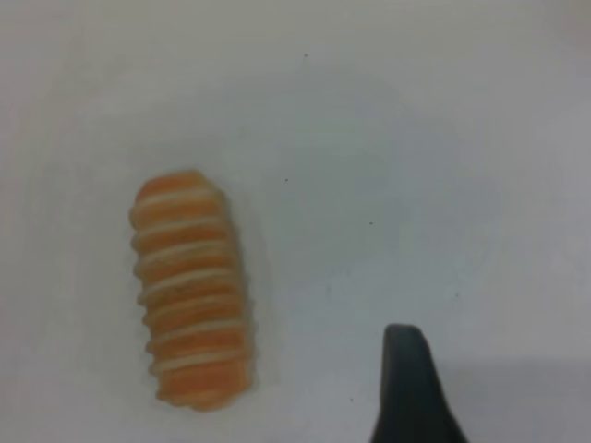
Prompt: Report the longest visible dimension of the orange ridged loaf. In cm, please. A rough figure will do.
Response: 15cm.

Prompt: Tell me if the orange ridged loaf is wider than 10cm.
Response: No.

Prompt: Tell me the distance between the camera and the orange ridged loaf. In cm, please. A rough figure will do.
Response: 32cm.

